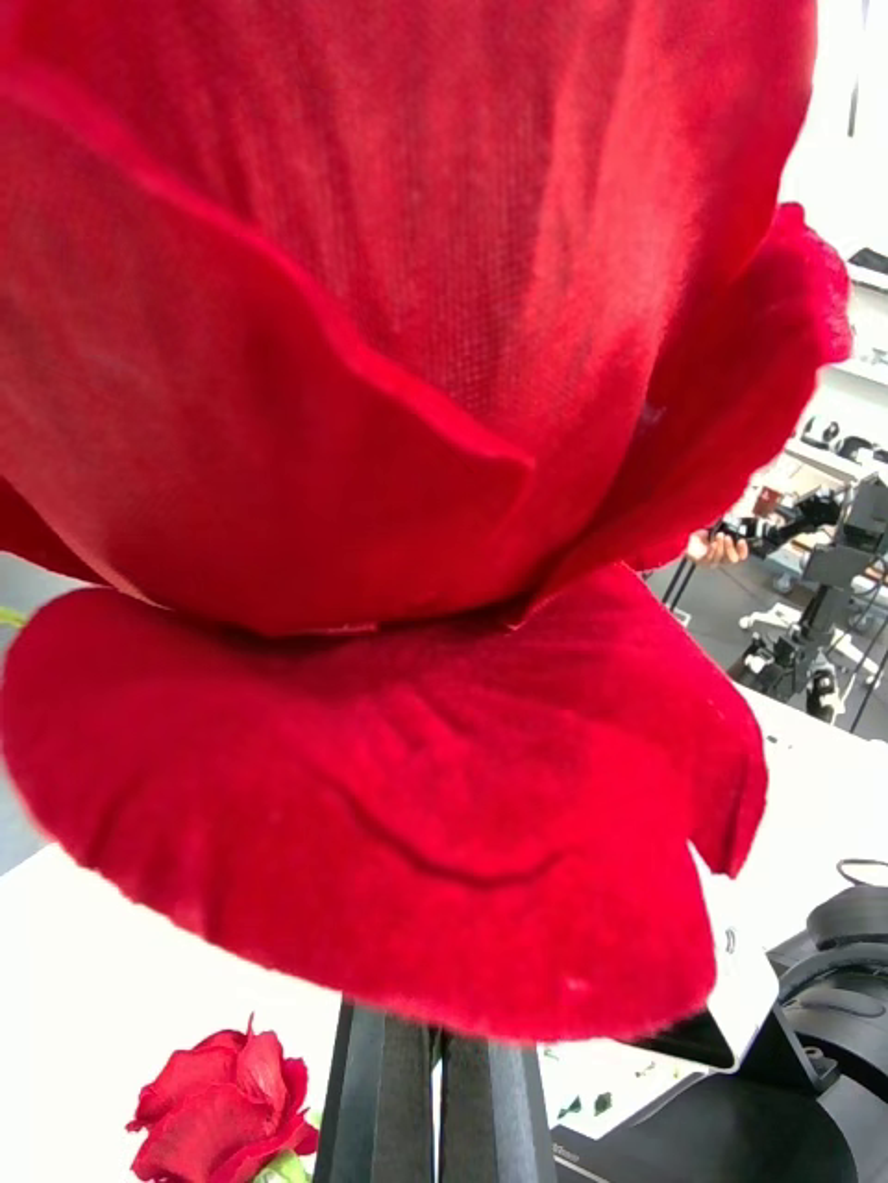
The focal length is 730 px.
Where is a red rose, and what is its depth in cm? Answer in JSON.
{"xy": [226, 1106], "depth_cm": 32.1}
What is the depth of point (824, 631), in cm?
102.1
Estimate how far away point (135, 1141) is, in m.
0.35
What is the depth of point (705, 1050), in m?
0.15
